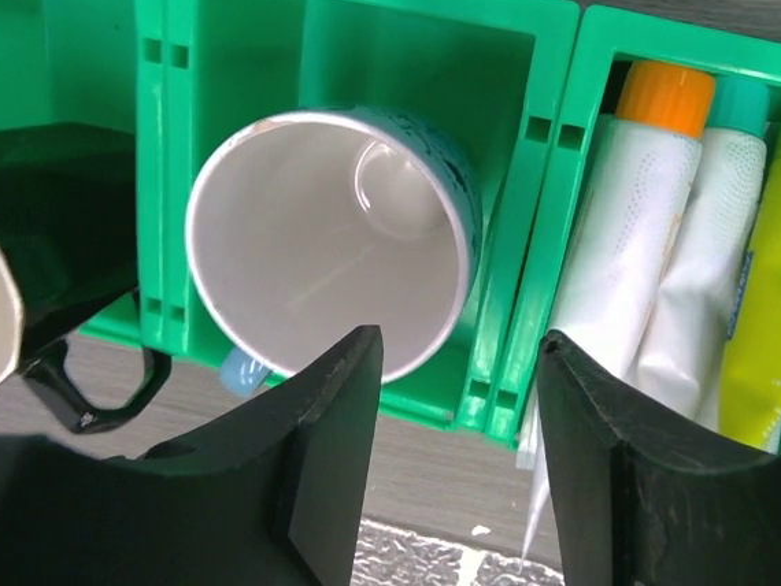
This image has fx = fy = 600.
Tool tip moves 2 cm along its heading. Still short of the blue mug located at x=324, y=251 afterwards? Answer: yes
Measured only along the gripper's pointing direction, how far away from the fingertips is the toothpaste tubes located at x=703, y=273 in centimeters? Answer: 4.6 cm from the fingertips.
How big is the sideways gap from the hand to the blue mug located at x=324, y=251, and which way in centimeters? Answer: Should be 4.9 cm to the left.
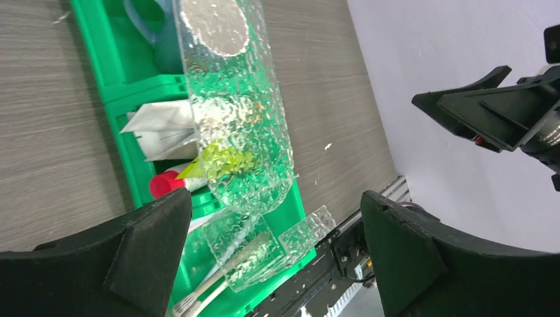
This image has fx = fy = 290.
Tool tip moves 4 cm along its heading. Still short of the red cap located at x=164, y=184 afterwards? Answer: yes
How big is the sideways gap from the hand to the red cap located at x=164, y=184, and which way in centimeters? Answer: Should be 10.5 cm to the left.
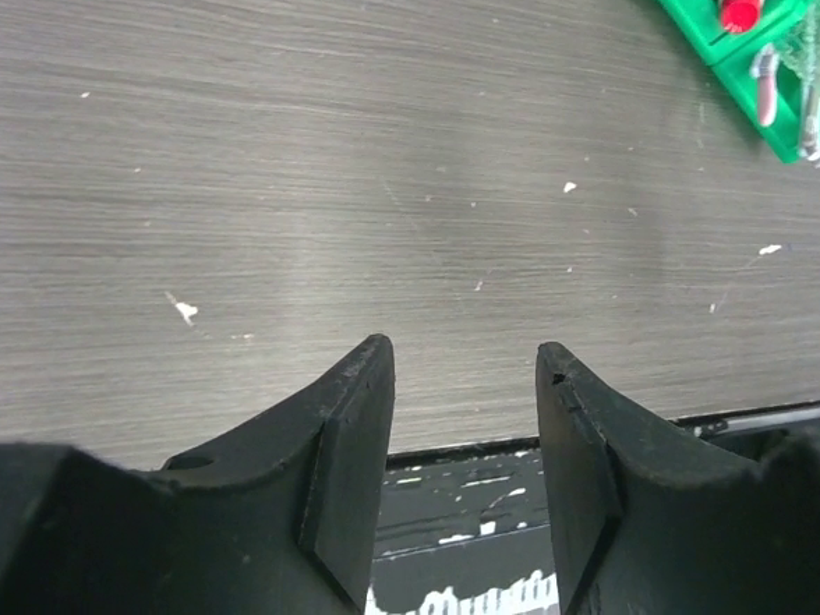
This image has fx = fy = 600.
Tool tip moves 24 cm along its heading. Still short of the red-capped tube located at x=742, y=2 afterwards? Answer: yes
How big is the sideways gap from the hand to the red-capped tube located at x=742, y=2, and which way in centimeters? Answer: Should be 19.9 cm to the right.
